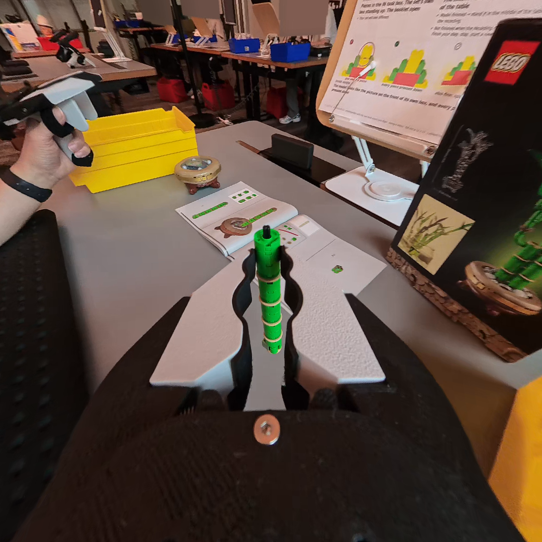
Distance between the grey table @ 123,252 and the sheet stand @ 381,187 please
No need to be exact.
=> About 0.53 meters
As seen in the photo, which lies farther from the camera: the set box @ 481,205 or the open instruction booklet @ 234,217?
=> The open instruction booklet
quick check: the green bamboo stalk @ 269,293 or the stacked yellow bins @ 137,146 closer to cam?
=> The green bamboo stalk
